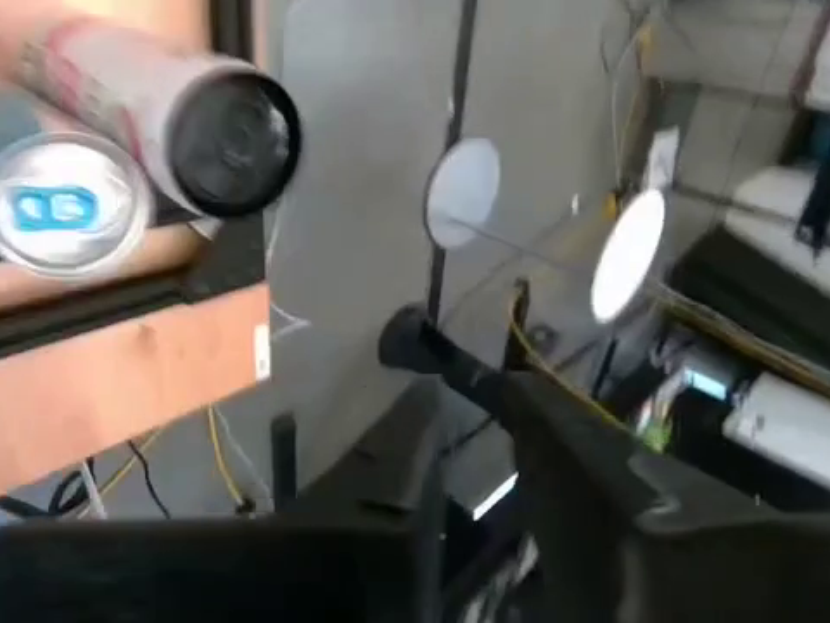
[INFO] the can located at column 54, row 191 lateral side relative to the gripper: Left
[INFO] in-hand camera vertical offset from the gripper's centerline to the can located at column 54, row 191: Up by 2.7 cm
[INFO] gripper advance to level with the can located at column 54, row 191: 8.8 cm
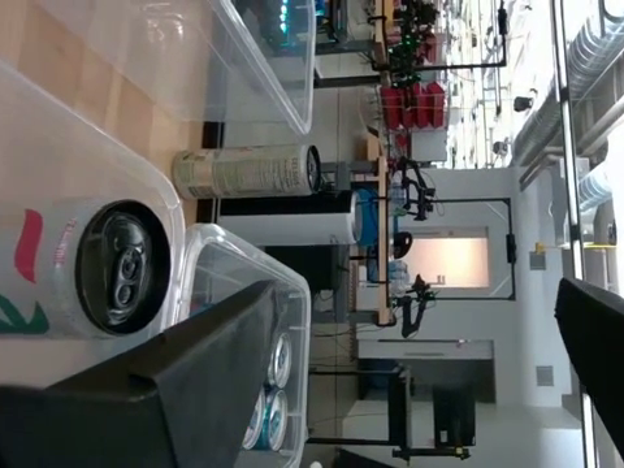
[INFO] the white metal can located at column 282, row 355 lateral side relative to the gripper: Left
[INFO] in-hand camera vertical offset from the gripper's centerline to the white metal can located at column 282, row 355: Down by 19.9 cm
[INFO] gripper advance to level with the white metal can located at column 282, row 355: 24.2 cm
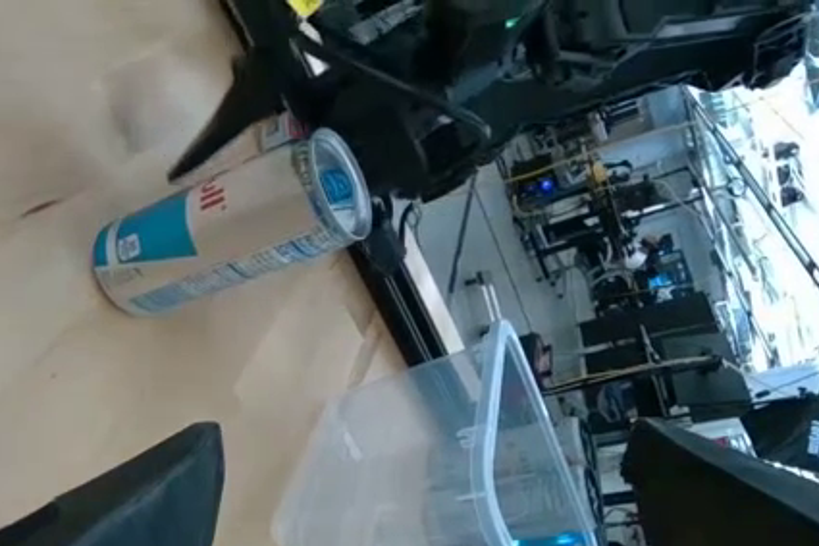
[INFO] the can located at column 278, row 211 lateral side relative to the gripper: Left
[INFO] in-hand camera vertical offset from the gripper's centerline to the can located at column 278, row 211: Up by 1.5 cm
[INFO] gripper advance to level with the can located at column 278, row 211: 17.4 cm
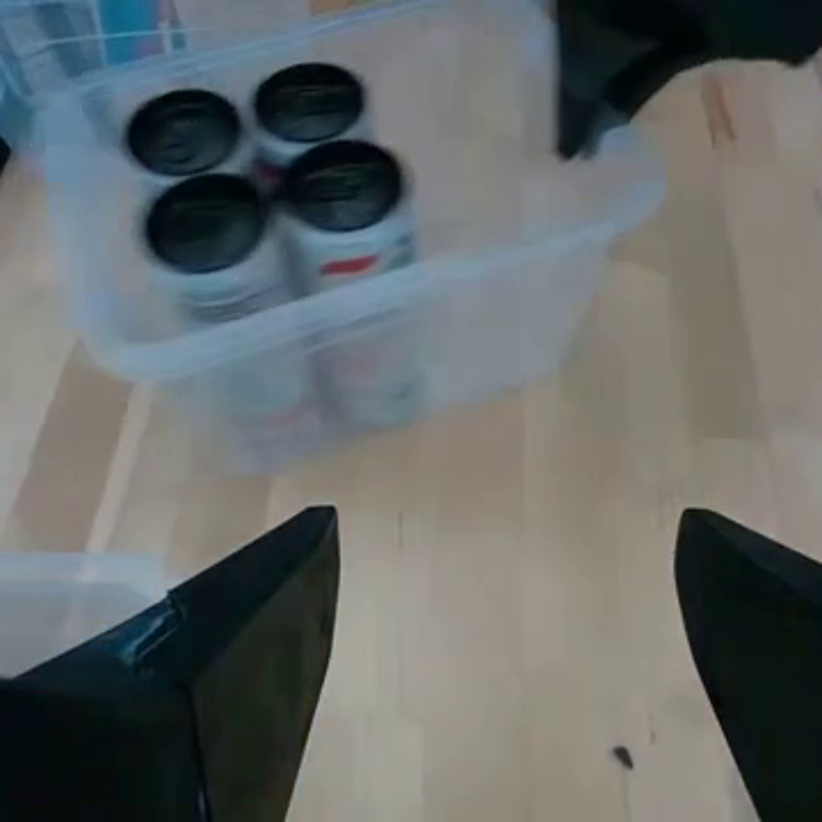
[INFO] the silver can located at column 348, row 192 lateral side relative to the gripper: Left
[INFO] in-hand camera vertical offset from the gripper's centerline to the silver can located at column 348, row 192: Up by 3.9 cm
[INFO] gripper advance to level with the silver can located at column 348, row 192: 22.4 cm
